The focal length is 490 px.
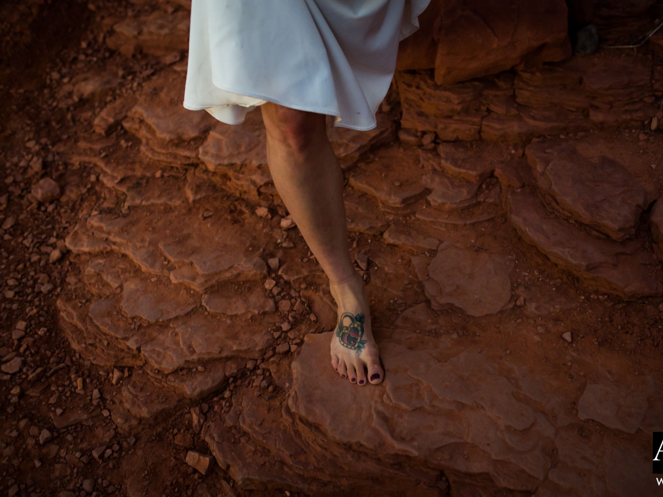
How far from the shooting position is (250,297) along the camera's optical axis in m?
2.09

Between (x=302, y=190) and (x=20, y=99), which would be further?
(x=20, y=99)

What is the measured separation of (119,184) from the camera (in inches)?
100

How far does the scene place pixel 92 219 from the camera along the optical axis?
96.2 inches

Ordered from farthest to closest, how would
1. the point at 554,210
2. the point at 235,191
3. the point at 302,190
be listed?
the point at 235,191 → the point at 554,210 → the point at 302,190

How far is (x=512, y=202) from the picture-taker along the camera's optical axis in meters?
2.04

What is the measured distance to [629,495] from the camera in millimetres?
1447

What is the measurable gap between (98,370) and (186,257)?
59 cm

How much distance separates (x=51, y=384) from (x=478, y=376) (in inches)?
68.1

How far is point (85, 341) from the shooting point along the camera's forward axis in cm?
217

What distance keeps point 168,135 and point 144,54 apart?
2.62ft

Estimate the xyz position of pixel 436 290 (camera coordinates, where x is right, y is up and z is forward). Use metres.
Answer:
(0.42, -0.17, 1.97)

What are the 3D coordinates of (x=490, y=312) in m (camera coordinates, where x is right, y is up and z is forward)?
(0.61, -0.25, 1.87)

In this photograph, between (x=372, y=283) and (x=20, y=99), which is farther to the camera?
(x=20, y=99)

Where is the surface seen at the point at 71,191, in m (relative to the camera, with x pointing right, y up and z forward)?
(-1.36, 0.30, 2.61)

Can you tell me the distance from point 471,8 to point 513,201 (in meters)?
0.86

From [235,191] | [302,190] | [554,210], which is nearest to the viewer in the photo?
[302,190]

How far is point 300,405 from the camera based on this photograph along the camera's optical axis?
177cm

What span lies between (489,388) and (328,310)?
0.69 meters

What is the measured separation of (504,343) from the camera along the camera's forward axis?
70.6 inches

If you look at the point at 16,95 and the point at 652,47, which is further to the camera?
the point at 16,95

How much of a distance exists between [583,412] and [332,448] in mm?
841

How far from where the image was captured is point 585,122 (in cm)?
213
